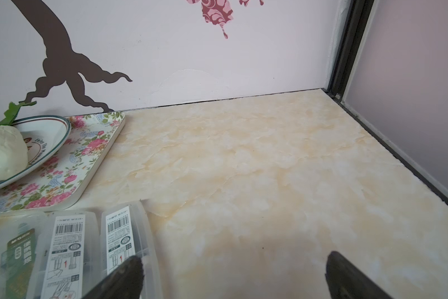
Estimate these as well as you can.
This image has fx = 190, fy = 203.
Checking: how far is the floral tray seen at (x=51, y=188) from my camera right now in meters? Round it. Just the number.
0.26
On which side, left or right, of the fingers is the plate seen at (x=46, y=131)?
left
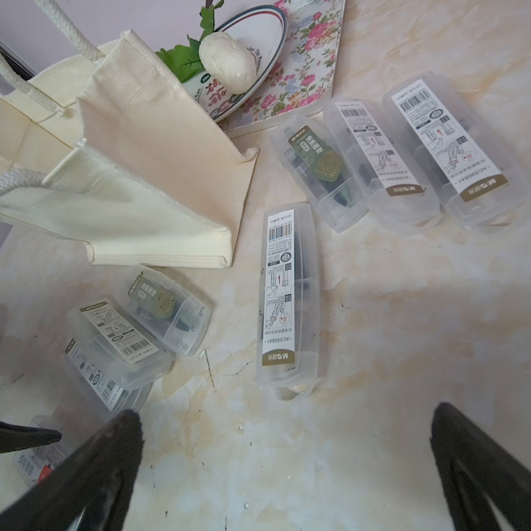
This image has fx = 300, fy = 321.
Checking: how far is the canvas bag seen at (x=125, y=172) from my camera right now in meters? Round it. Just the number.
0.19
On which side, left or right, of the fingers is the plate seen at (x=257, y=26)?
left
